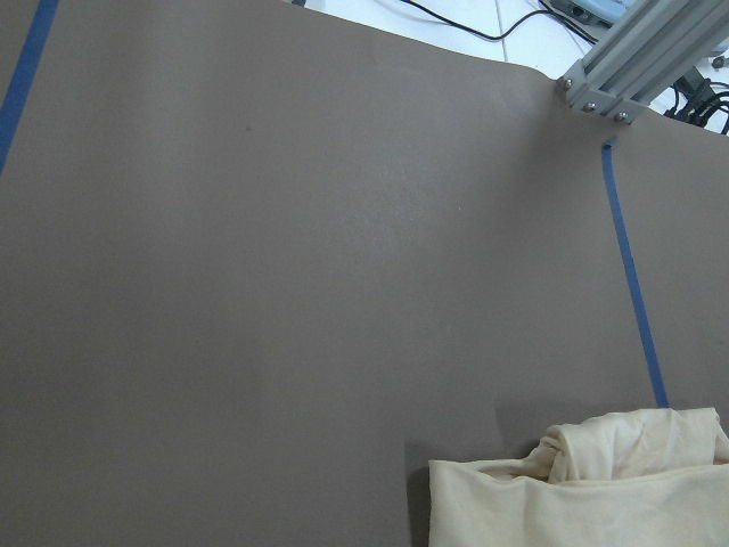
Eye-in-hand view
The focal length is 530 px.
Query: If you measured from the camera, would point (x=35, y=519) or point (x=186, y=125) be closer? Tell me briefly.
Result: Point (x=35, y=519), it seems.
Query: Please compute the straight-line distance between point (x=637, y=419) and point (x=485, y=141). Tell me briefly.
Result: Somewhere around 21 centimeters.
Query: Can you tell me whether point (x=485, y=141) or point (x=637, y=419) is closer to the camera? Answer in a sentence.
Result: Point (x=637, y=419) is closer to the camera.
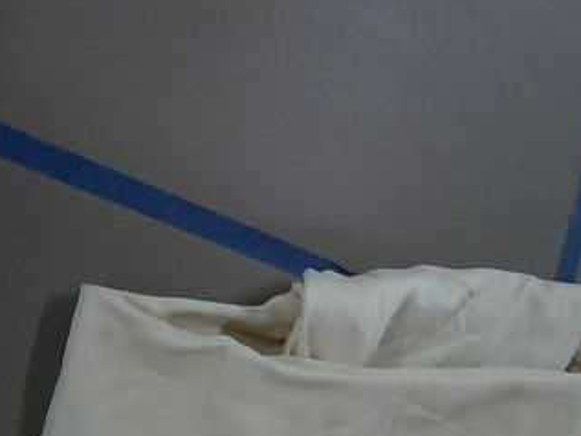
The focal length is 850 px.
Query: If you measured from the camera, would point (x=550, y=54) or point (x=88, y=363) be closer? Tell me briefly.
Result: Point (x=88, y=363), it seems.
Query: Please compute the straight-line distance between point (x=88, y=160) and point (x=66, y=414). Tell me briefly.
Result: Somewhere around 8 centimeters.
